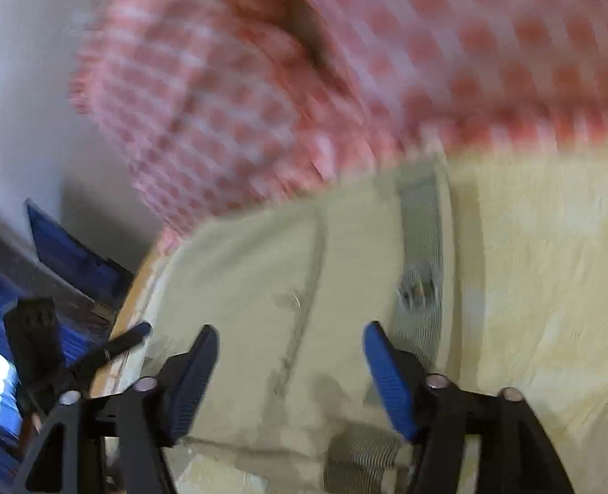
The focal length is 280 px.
direct distance the surface at column 480, row 189–the surface at column 401, row 126 (millimeters)	105
measured depth of the surface at column 120, row 430 (millimeters)	50
measured depth of the surface at column 225, row 199 (millimeters)	360
the surface at column 343, row 43 depth (from camera) (millimeters)	198
